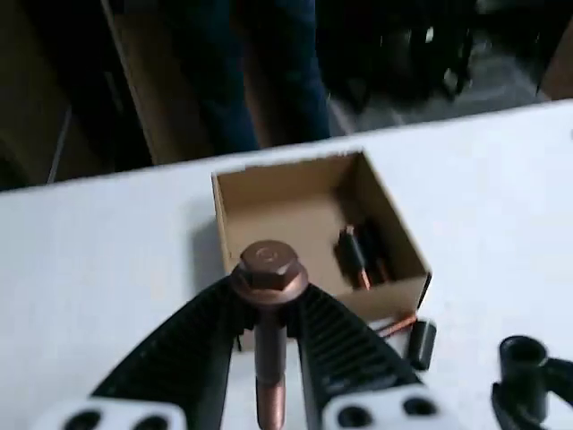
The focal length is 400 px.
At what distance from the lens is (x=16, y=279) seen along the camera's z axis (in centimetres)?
38.5

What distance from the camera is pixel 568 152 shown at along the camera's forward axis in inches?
18.97

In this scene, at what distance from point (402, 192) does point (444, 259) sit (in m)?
0.096

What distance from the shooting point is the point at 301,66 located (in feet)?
3.860

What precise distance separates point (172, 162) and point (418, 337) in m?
1.321

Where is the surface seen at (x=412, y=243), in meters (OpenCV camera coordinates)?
(0.103, 0.024, 0.332)

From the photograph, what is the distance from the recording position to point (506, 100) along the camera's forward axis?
6.124 feet

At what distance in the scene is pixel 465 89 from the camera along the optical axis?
1.943 m

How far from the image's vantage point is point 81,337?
0.340m

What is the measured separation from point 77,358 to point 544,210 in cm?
46.2

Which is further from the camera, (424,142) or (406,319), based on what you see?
(424,142)

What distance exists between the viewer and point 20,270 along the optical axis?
392 mm

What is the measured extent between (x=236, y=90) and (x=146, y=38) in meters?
0.319

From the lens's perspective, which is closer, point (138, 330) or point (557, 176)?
point (138, 330)

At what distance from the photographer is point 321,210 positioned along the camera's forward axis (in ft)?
1.413

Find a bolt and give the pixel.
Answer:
(269, 267)

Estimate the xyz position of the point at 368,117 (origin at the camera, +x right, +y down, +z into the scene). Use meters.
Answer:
(0.367, -0.434, 1.824)

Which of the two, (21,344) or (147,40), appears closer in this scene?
(21,344)
